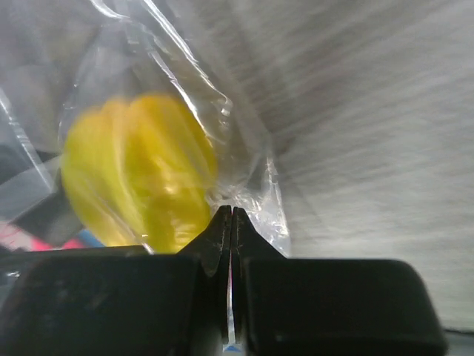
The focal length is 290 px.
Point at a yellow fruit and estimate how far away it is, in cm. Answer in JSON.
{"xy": [138, 170], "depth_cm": 12.4}
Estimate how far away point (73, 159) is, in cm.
13.8
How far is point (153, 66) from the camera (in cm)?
12.7
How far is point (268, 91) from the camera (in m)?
0.115
